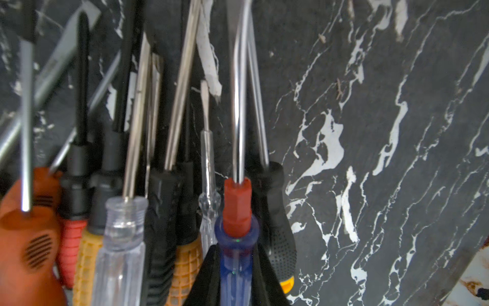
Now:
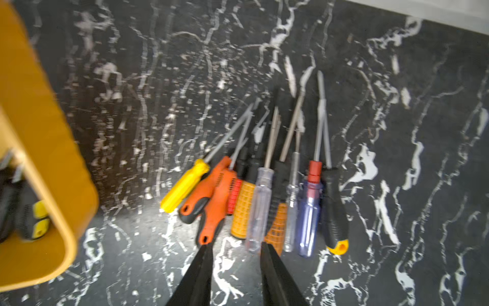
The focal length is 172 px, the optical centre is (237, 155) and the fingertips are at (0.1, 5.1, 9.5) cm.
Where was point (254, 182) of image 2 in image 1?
[102, 237]
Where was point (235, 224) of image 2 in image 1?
out of view
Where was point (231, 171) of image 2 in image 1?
[23, 226]
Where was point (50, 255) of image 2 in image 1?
out of view
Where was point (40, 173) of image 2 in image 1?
out of view
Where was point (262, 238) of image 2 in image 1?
out of view
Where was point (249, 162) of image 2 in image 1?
[91, 181]
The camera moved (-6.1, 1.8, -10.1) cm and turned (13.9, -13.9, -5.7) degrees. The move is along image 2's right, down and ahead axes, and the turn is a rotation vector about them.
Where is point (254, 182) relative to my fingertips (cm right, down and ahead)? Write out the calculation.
Match in image 1: (102, 237)
Lens distortion: small
Without the rotation = (102, 237) rotated by (-13.9, 13.9, 5.7) degrees = (138, 265)
Disparity in x = 138 - 254 = -116 px
Pixels from centre = 138 - 237 = -99 px
Depth = (focal length * move right - pixels from centre * move ahead) / disparity = (172 * (-6.1) - (-99) * (-10.1)) / (-116) = (-1049.2 - 999.9) / (-116) = -2049.1 / (-116) = 17.7 cm
Right of the camera = (x - centre x) * depth / focal length = (254 - 237) * 17.7 / 172 = 1.7 cm
Down from the camera = (y - centre y) * depth / focal length = (182 - 155) * 17.7 / 172 = 2.8 cm
From the fingertips = (right, down, depth) - fingertips = (1.7, 2.8, 17.7) - (0.1, 5.1, 9.5) = (1.6, -2.3, 8.2) cm
Between the fingers? no
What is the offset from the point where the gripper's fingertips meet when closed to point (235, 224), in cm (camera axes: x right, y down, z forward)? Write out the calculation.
Match in image 1: out of view, so can't triangulate
Depth by eye: about 17.7 cm
Right of the camera: about -0.2 cm
Down from the camera: about 6.6 cm
From the fingertips = (right, down, depth) - fingertips = (-0.2, 6.6, 17.7) - (0.1, 5.1, 9.5) = (-0.3, 1.5, 8.2) cm
Between the fingers? no
